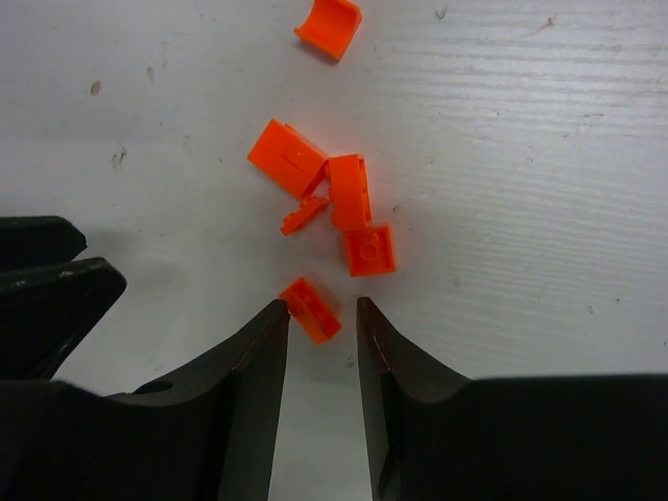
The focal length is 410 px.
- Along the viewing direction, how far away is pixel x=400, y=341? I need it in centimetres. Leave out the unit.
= 10.0
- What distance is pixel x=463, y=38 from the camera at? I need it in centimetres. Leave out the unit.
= 13.0
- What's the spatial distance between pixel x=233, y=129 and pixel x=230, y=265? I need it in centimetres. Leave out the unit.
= 5.1
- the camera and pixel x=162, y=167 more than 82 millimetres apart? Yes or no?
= Yes
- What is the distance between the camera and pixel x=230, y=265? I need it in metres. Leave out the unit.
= 0.161
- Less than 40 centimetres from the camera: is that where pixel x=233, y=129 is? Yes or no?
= Yes
